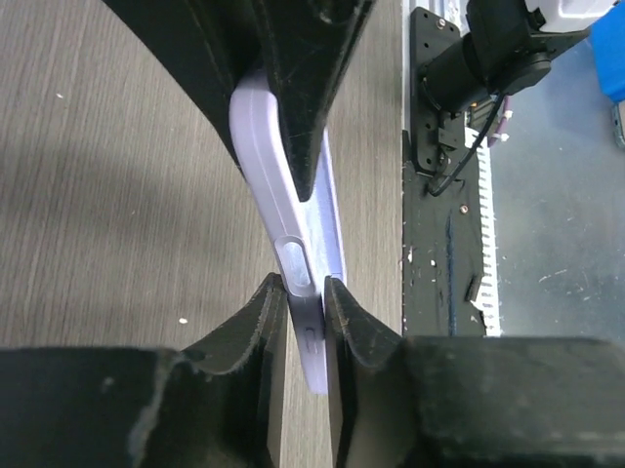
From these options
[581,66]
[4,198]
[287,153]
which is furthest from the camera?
[581,66]

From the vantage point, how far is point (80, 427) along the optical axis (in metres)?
0.03

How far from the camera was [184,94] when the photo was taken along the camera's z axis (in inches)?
11.57

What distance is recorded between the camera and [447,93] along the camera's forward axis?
0.38 metres

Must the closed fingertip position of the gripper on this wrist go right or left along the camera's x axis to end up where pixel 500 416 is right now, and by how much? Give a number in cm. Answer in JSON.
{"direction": "right", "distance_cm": 1.9}

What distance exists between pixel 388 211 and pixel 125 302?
0.770 ft

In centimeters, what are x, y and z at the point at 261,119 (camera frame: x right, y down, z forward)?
(-1.2, -2.7, 8.7)

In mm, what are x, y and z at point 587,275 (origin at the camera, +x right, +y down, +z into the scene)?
(354, 51, 490)

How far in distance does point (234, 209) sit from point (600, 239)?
1.668 feet

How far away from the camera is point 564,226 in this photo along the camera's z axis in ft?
1.60

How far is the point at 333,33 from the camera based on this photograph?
7.1 centimetres

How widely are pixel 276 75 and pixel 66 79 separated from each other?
0.25m

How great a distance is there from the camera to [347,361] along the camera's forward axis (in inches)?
2.67

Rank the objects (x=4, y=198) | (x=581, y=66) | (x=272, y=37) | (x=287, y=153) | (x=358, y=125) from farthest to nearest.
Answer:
1. (x=581, y=66)
2. (x=358, y=125)
3. (x=4, y=198)
4. (x=287, y=153)
5. (x=272, y=37)

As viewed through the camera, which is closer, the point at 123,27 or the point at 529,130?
the point at 123,27

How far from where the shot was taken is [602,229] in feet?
1.73

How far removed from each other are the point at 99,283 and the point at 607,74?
746 millimetres

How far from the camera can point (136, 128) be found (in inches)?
10.76

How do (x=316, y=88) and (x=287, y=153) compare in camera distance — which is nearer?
(x=316, y=88)

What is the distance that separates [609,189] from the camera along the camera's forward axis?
56.0 cm

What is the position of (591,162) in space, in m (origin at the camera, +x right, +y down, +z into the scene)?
(0.403, -0.107, 0.551)

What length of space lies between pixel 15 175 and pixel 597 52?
2.569 feet

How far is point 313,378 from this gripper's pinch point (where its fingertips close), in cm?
3.9

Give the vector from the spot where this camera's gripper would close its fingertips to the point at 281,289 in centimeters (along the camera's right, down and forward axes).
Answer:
(-0.7, -0.1, -2.5)

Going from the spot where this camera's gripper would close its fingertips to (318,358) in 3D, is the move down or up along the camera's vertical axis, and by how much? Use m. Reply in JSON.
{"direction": "down", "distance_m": 0.028}

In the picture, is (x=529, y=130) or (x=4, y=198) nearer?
(x=4, y=198)
